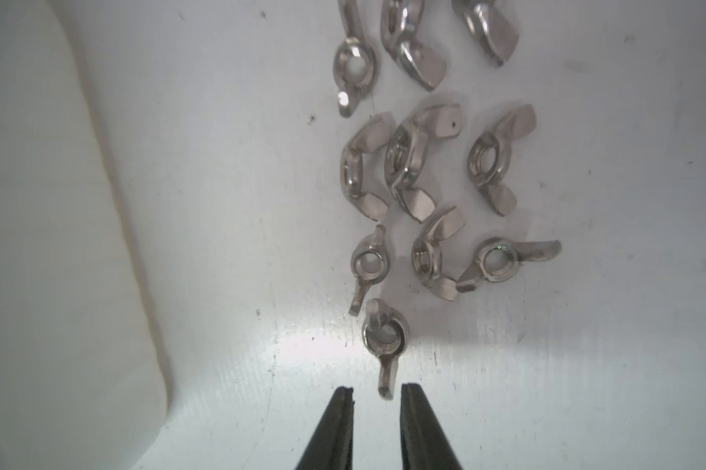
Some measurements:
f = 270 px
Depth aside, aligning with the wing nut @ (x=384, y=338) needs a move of 1.0 cm right and 0.3 cm up.
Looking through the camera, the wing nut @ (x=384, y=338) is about 11.2 cm away.
